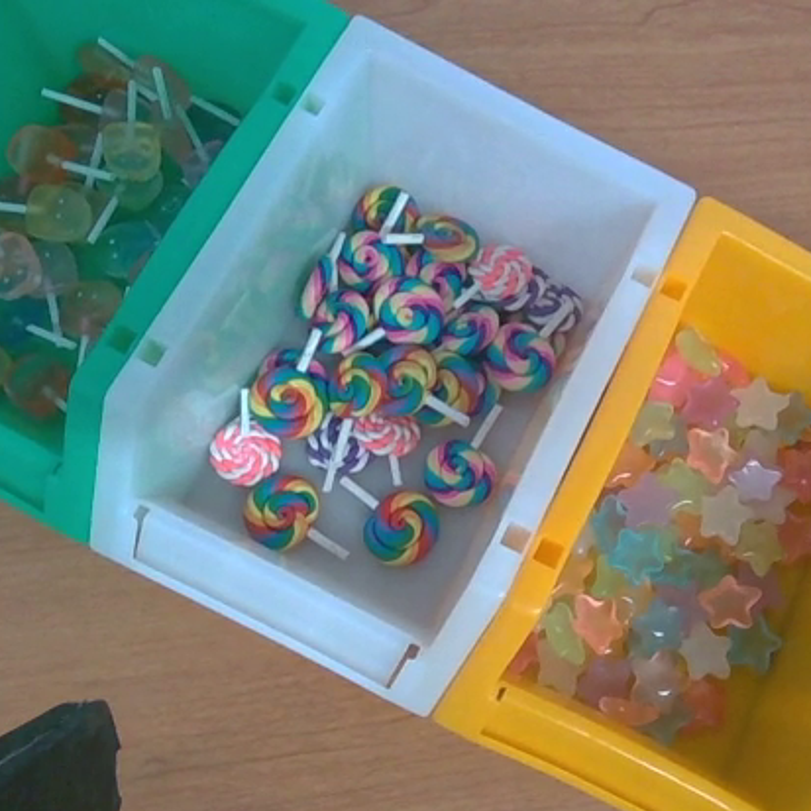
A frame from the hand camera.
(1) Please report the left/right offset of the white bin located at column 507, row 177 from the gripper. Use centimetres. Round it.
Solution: 1 centimetre to the right.
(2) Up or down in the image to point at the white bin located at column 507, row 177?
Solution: Up.
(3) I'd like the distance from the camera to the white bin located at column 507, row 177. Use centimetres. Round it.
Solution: 26 centimetres.
